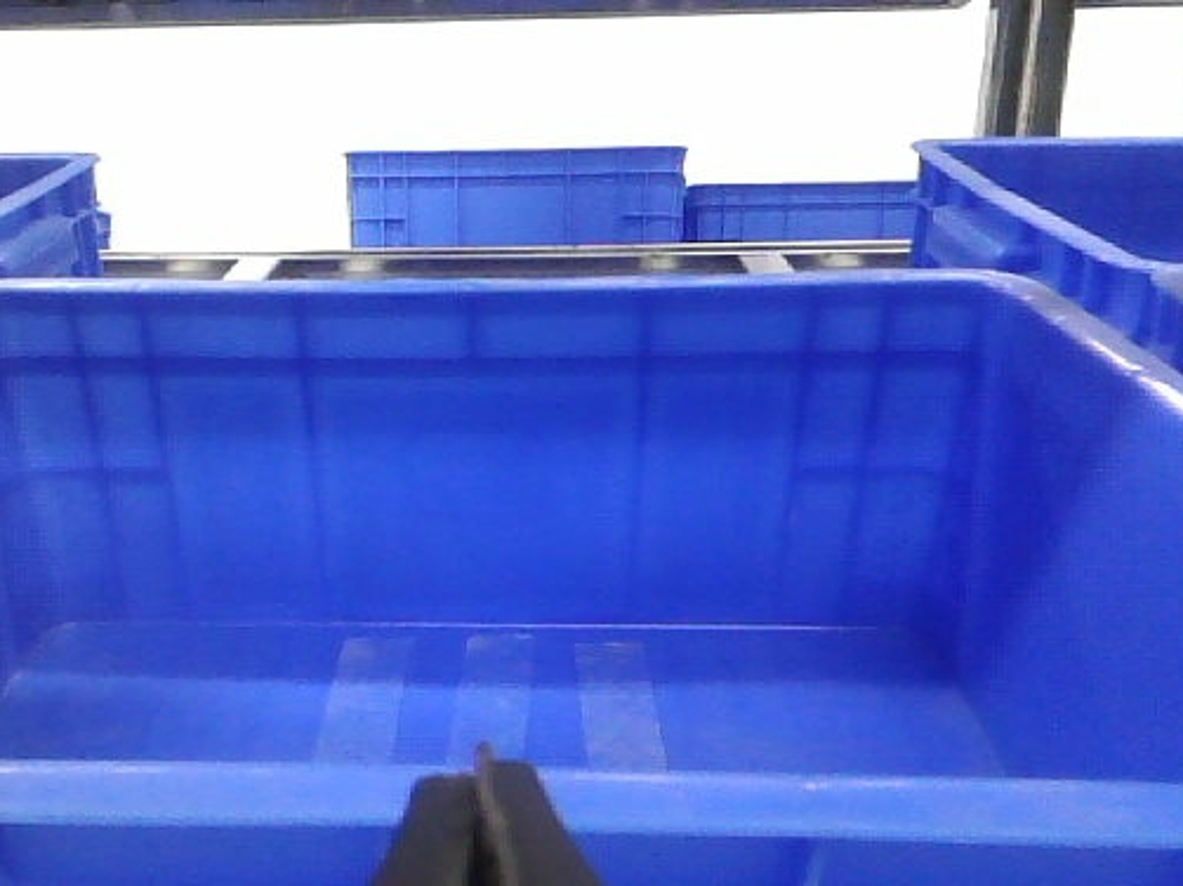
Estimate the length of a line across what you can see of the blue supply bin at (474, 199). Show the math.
Actual span ≈ 42.4 cm
Opposite edges: (350, 201), (685, 194)
Apparent span = √((685 - 350)² + (201 - 194)²) = 335 px
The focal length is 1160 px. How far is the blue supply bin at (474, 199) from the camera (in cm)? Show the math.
Distance = focal length × actual span / apparent span = 1160 × 42.4 / 335 = 146.8 cm
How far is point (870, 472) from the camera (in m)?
0.490
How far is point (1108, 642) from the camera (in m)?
0.366
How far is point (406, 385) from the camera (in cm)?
47.9
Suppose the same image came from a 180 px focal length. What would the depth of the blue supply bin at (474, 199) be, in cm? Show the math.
Distance = focal length × actual span / apparent span = 180 × 42.4 / 335 = 22.8 cm
